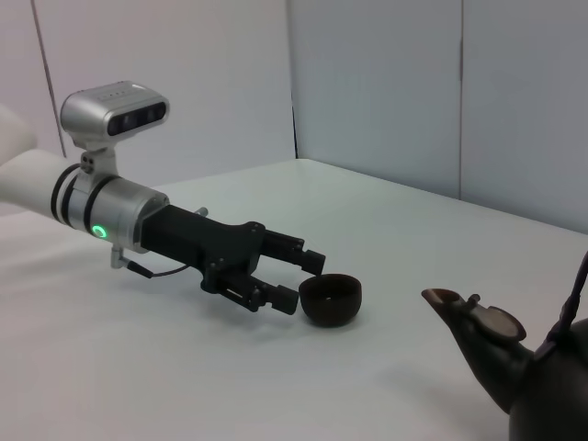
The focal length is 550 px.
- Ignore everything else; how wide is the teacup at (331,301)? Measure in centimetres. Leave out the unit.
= 4.9
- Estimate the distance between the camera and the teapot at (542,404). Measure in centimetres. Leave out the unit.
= 22.1
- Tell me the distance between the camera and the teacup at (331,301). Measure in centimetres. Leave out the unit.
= 44.0
